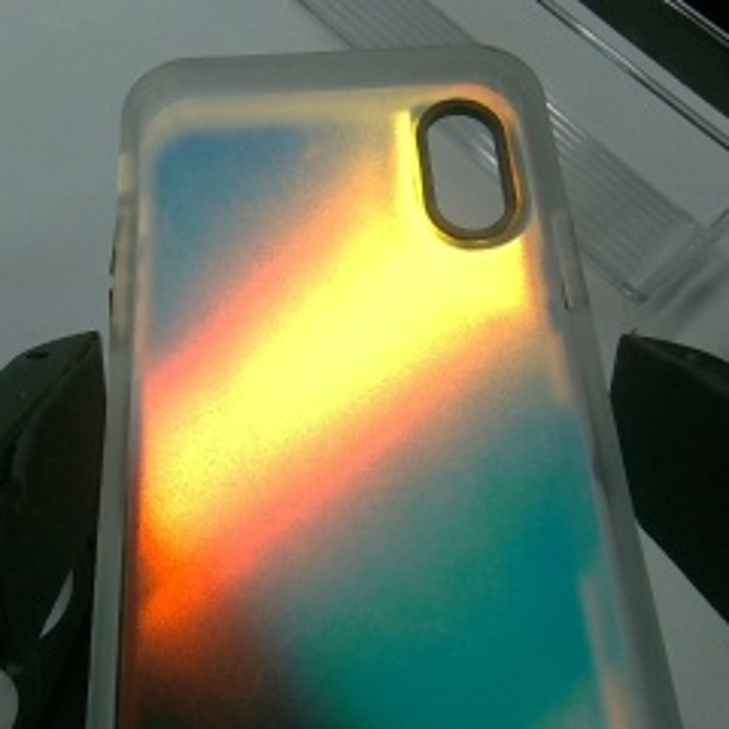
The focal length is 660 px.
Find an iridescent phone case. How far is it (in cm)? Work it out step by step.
Pixel: (372, 557)
Opposite edges: (110, 385), (602, 385)
Apparent span = 602 - 110 = 492 px
Actual span: about 6.5 cm
Depth = focal length * actual span / apparent span = 660 * 6.5 / 492 = 8.7 cm
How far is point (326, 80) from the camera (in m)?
0.100
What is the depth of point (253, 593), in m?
0.080
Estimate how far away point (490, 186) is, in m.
0.304
